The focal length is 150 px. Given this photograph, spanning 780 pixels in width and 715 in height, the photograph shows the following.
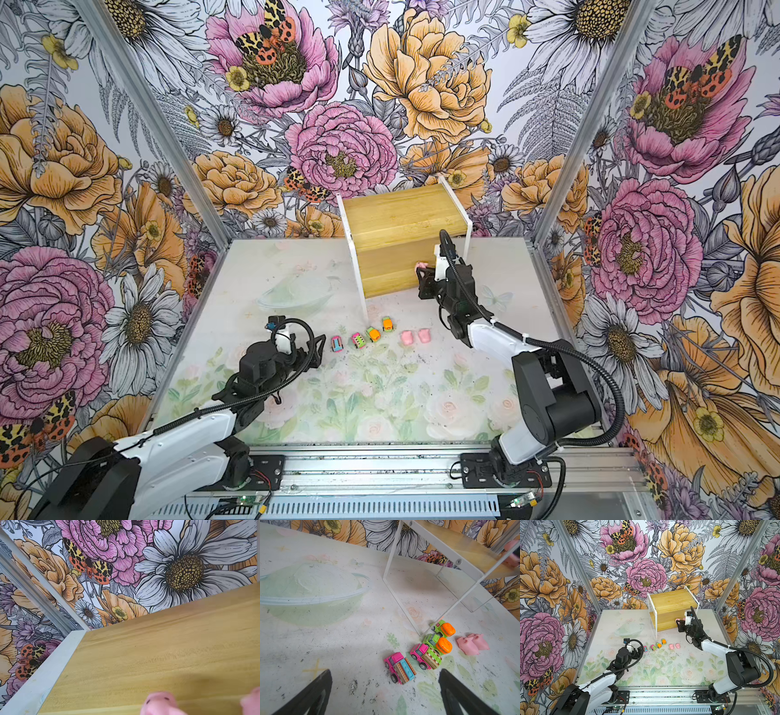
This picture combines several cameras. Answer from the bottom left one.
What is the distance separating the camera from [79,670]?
22.3 cm

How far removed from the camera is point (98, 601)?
0.61 m

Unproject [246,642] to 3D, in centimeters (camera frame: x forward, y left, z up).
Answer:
(12.1, -10.6, -2.0)

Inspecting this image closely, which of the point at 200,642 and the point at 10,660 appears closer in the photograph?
the point at 200,642

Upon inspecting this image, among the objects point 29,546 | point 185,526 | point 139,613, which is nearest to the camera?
point 185,526

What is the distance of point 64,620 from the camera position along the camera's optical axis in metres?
0.81

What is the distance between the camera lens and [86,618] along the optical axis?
28.92 inches

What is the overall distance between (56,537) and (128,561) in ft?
0.74

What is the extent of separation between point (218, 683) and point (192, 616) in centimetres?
9.3

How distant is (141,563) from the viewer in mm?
426

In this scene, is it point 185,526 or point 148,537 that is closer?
point 185,526

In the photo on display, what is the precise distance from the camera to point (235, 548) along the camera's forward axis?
0.29 metres

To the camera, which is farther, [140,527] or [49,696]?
[140,527]

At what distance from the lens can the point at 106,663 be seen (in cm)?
20.4

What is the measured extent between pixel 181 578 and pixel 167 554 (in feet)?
0.20

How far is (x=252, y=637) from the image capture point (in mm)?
122

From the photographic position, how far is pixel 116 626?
0.872 ft

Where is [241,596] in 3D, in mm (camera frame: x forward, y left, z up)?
(168, -134, 24)

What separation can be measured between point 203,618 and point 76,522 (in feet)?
1.37

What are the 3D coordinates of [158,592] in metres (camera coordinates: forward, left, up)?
(0.452, -0.086, 0.065)

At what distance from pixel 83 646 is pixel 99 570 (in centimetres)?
30.2

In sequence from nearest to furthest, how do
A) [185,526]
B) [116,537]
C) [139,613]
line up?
[185,526], [116,537], [139,613]

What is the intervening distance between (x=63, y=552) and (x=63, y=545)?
0.90 inches
